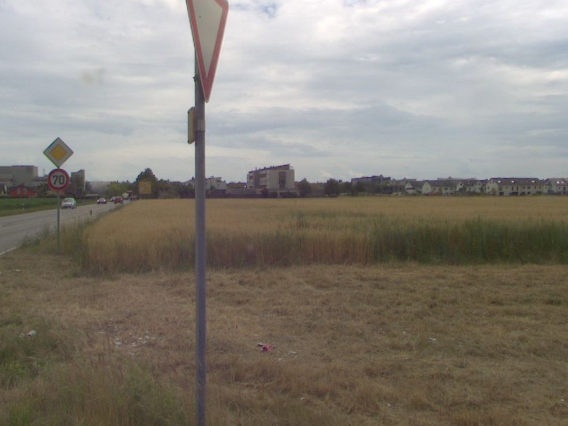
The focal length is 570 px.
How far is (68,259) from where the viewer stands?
46.1 feet

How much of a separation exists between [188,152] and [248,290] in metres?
6.64

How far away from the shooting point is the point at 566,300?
9551 mm

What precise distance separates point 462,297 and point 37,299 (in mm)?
6647

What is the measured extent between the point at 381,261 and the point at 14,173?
9838 mm

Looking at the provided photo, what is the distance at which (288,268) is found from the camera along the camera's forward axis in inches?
493

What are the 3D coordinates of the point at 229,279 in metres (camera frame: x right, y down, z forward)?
(-1.05, 1.19, 10.75)

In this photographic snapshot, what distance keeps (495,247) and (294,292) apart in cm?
771

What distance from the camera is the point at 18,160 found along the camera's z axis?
580 inches

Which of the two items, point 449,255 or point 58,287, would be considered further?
point 449,255

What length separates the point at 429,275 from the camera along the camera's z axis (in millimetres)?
11677

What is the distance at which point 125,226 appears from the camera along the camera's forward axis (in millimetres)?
17208

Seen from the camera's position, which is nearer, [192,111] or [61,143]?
[192,111]

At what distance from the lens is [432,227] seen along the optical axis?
15.0m

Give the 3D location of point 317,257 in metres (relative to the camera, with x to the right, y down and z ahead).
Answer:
(0.77, 0.99, 13.52)

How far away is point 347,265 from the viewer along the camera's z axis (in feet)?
43.5

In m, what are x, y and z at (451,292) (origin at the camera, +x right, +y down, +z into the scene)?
(2.83, 1.29, 10.14)

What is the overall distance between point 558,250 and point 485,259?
2206mm

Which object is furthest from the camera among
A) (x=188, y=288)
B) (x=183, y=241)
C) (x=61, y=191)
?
(x=61, y=191)

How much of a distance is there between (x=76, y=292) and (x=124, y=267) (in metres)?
3.28

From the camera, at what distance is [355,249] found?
14001mm

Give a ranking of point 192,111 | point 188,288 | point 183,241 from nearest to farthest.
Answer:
point 192,111
point 188,288
point 183,241

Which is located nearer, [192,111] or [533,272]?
[192,111]
